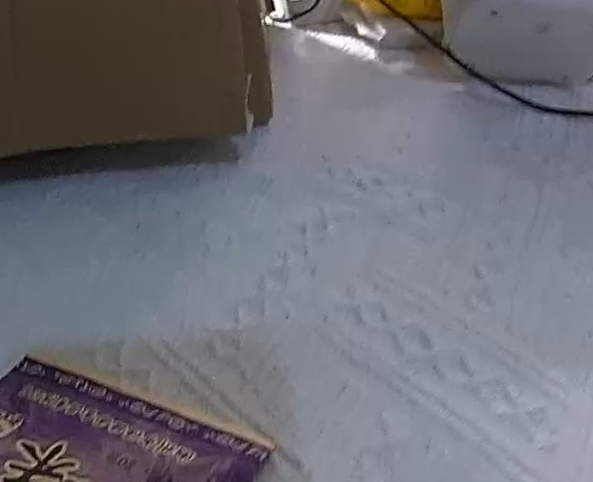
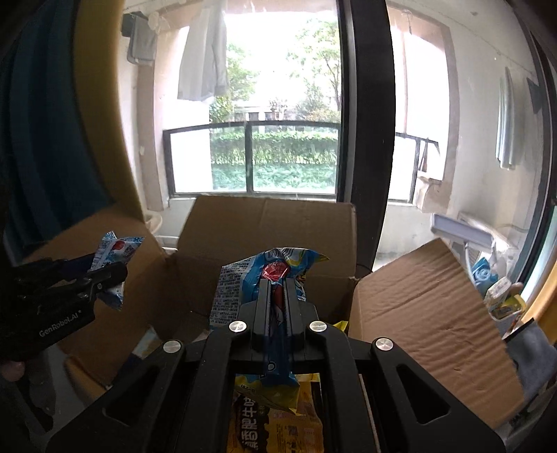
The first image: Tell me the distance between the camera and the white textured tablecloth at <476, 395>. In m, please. 0.162 m
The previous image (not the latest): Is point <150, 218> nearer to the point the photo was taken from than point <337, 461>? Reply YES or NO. NO
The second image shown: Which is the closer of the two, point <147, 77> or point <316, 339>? point <316, 339>
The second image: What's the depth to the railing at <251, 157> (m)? 1.639 m
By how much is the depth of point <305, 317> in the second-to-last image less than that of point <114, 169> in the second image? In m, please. 0.036 m
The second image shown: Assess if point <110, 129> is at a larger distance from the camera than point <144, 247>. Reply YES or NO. NO
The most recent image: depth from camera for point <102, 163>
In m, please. 0.213 m
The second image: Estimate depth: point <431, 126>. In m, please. 1.401 m
